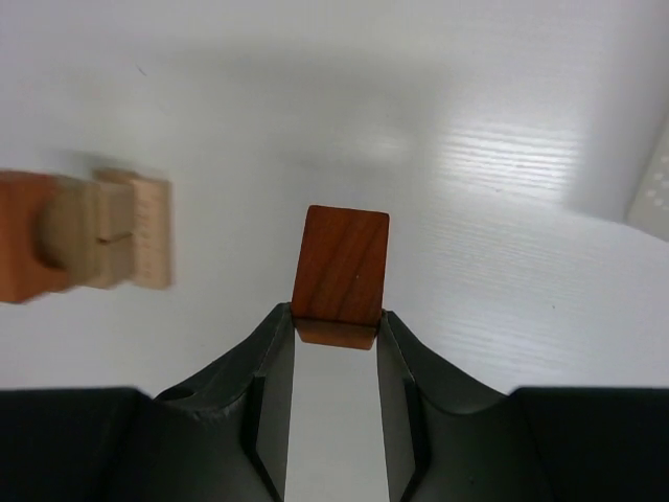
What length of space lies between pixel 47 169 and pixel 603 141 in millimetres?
363

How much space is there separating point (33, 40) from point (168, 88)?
9.7 centimetres

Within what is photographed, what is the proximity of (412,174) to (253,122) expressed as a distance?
10.4 cm

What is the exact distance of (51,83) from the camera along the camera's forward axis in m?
0.273

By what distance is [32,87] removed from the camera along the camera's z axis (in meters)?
0.276

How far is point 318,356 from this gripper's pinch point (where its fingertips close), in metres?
0.156

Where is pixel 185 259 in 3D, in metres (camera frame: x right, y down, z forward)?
(-0.112, 0.003, 0.293)

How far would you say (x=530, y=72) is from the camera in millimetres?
225

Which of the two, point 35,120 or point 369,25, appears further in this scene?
point 35,120

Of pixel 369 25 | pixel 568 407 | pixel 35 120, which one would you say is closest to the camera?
pixel 568 407

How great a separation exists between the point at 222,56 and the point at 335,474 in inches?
12.25

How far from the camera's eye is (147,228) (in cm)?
27.6

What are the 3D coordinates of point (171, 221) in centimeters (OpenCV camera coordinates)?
(-11.8, -2.4, 28.4)

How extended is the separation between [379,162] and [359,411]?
180 millimetres

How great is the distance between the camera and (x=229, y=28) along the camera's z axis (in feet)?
0.803

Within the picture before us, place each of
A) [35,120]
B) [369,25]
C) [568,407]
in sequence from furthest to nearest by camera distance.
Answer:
[35,120]
[369,25]
[568,407]

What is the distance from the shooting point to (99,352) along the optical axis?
1.080ft

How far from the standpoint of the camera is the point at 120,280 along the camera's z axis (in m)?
0.271

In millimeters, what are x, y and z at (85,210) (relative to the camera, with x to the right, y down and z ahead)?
(-142, -25, 225)

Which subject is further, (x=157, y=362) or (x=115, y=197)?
(x=157, y=362)

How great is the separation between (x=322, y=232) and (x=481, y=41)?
0.530 feet

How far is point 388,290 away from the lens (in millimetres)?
274

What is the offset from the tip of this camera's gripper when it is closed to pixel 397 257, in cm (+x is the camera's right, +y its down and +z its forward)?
(3.9, -2.0, 11.8)

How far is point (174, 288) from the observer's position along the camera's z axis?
0.301 metres

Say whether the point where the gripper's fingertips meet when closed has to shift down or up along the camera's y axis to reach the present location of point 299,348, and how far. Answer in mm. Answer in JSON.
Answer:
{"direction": "down", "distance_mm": 45}

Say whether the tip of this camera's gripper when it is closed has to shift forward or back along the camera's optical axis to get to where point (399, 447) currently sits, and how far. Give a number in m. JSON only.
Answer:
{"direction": "back", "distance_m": 0.061}

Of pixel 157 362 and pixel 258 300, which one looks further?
pixel 157 362
